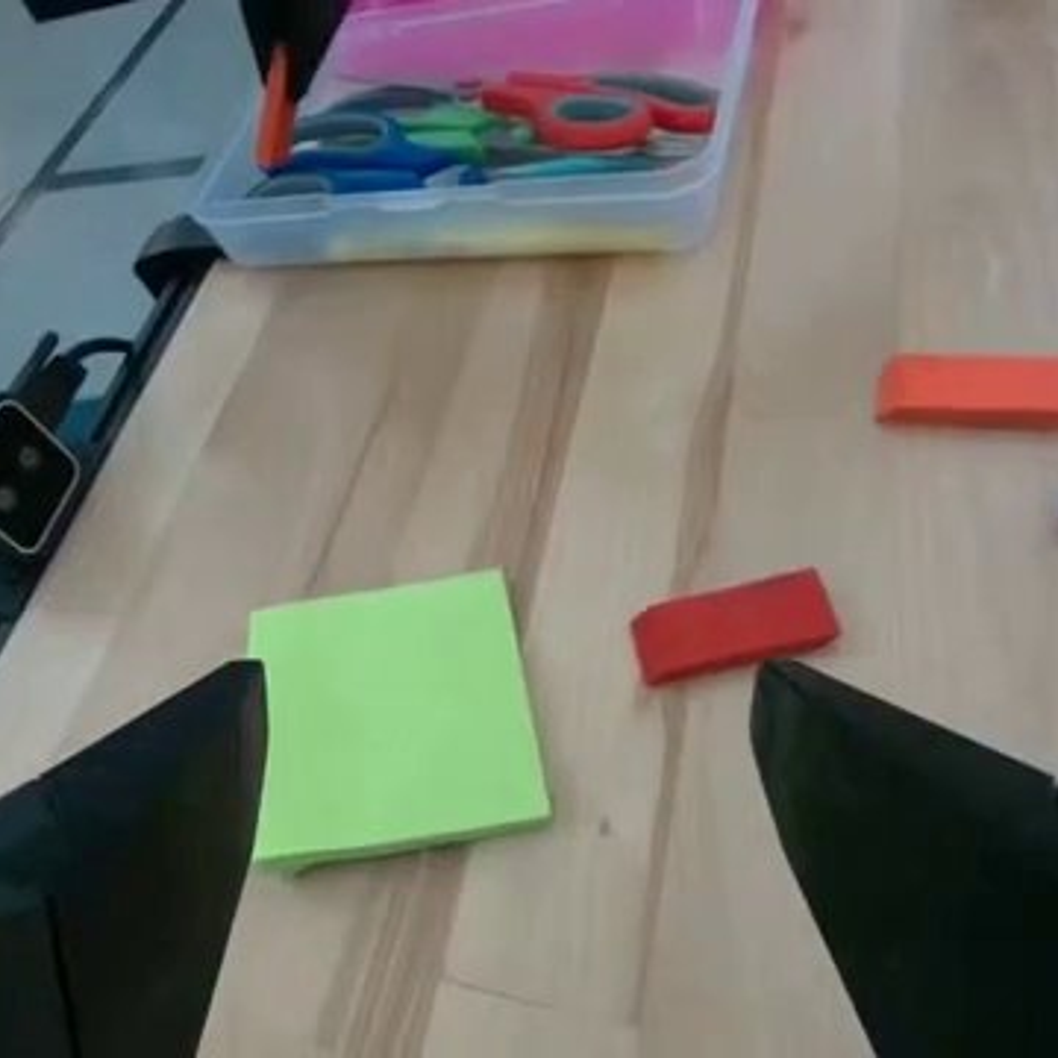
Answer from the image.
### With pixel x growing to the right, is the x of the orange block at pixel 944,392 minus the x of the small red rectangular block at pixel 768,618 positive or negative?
positive

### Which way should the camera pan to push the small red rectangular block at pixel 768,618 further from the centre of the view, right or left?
left

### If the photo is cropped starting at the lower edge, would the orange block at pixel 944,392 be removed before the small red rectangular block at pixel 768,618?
no

